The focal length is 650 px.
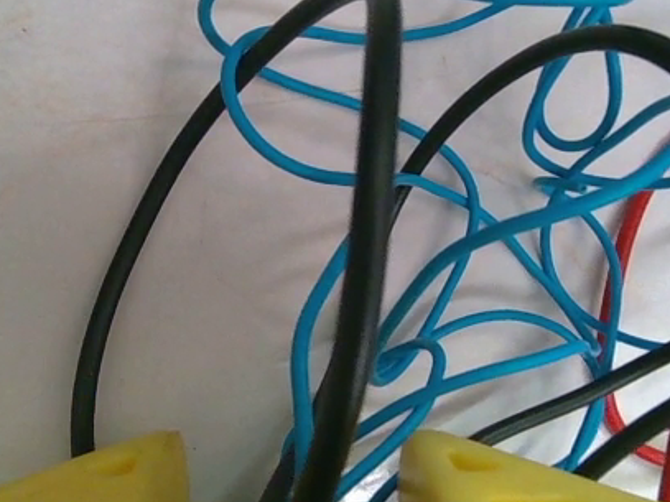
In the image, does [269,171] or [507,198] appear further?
[507,198]

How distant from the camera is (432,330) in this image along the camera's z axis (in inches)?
4.62

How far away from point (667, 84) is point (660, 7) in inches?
0.66

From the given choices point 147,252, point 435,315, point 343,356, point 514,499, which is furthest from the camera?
point 435,315

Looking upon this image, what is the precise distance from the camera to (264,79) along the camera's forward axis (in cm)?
10.4

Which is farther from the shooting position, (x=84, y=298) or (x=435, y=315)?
(x=435, y=315)

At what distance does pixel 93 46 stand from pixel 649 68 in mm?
116

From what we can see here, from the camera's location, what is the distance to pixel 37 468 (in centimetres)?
9.0

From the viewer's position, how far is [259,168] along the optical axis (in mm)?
104

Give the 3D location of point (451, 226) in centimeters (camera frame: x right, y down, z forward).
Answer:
(2.1, -0.5, 12.1)

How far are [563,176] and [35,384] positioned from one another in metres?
0.101

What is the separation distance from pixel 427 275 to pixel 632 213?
0.053 meters

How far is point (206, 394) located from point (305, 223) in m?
0.032

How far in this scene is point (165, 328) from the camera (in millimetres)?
98

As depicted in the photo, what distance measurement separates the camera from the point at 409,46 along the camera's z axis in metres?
0.116

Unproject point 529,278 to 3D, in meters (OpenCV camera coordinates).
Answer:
(0.038, 0.005, 0.130)

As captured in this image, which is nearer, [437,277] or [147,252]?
[147,252]

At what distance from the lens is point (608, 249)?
0.134 metres

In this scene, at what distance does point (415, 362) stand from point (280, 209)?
0.037 meters

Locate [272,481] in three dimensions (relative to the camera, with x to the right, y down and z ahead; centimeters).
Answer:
(-0.9, 3.4, 9.7)

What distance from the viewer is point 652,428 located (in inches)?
3.78

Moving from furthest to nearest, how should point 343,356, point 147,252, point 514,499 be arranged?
point 147,252, point 514,499, point 343,356

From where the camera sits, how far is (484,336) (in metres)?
0.125
